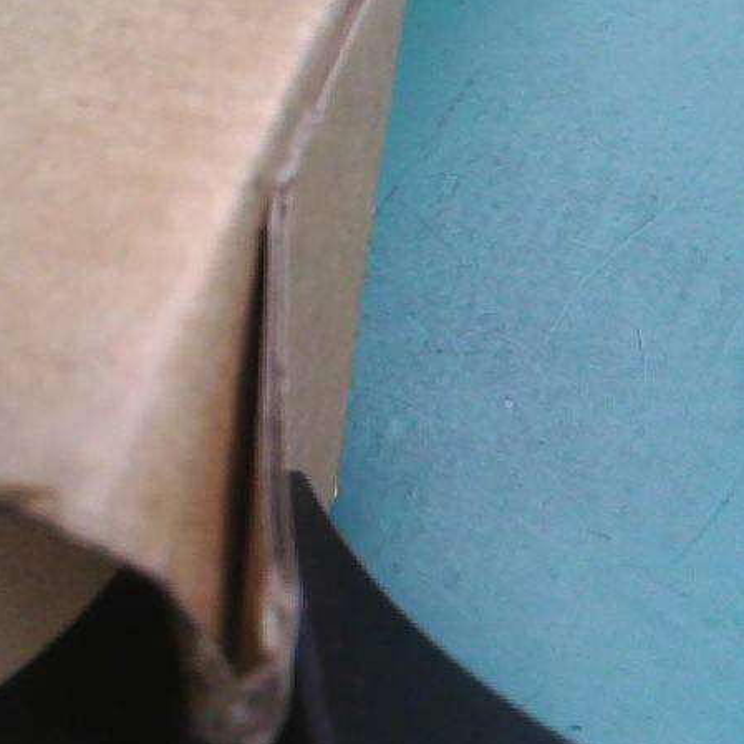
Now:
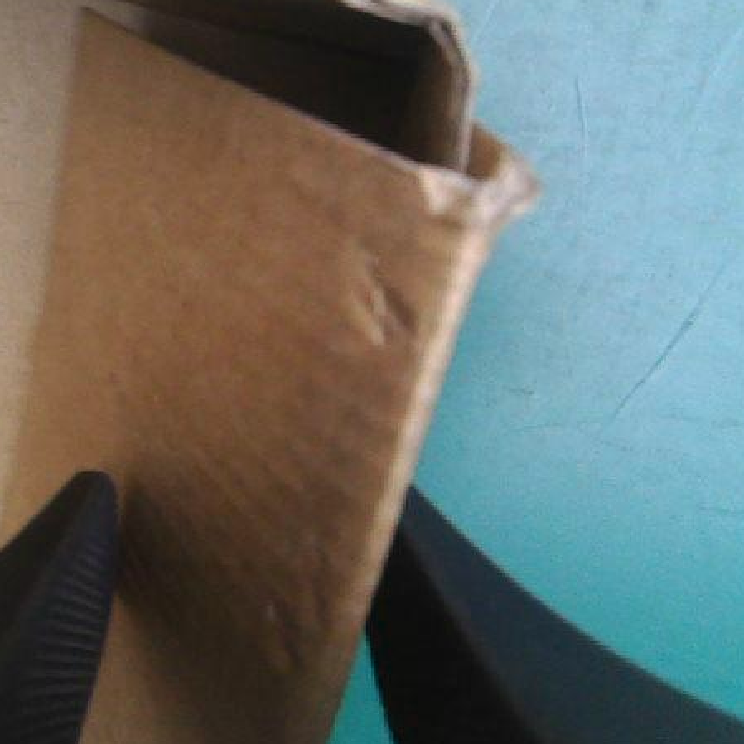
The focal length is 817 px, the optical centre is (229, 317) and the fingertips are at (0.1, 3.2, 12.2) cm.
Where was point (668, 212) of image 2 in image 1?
[705, 421]
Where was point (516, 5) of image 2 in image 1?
[597, 284]
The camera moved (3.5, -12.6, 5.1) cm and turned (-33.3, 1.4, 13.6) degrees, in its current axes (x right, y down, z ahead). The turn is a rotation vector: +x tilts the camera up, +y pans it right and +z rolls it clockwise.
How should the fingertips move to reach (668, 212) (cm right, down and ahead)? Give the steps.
Match in image 1: (705, 421)
Lens distortion: small
Without the rotation = (705, 421) rotated by (33.3, -1.4, -13.6) degrees = (697, -213)
Disparity in y = -213 - 212 = -425 px
Pixels from centre = -213 - 317 = -530 px
Depth = (focal length * move down - pixels from centre * move ahead) / disparity = (817 * (-12.6) - (-530) * 5.1) / (-425) = (-10294.2 - (-2703)) / (-425) = -7591.2 / (-425) = 17.9 cm
Right of the camera = (x - centre x) * depth / focal length = (668 - 229) * 17.9 / 817 = 9.6 cm
Down from the camera = (y - centre y) * depth / focal length = (212 - 317) * 17.9 / 817 = -2.3 cm
From the fingertips = (right, down, depth) - fingertips = (9.6, -2.3, 17.9) - (0.1, 3.2, 12.2) = (9.5, -5.5, 5.7) cm
Between the fingers? no
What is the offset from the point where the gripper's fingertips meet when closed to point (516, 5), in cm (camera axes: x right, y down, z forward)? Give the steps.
Match in image 1: (597, 284)
Lens distortion: small
Without the rotation = (597, 284) rotated by (33.3, -1.4, -13.6) degrees = (578, -379)
Disparity in y = -379 - 5 = -384 px
Pixels from centre = -379 - 317 = -696 px
Depth = (focal length * move down - pixels from centre * move ahead) / disparity = (817 * (-12.6) - (-696) * 5.1) / (-384) = (-10294.2 - (-3549.6)) / (-384) = -6744.6 / (-384) = 17.6 cm
Right of the camera = (x - centre x) * depth / focal length = (516 - 229) * 17.6 / 817 = 6.2 cm
Down from the camera = (y - centre y) * depth / focal length = (5 - 317) * 17.6 / 817 = -6.7 cm
From the fingertips = (right, down, depth) - fingertips = (6.2, -6.7, 17.6) - (0.1, 3.2, 12.2) = (6.1, -9.9, 5.4) cm
Between the fingers? no
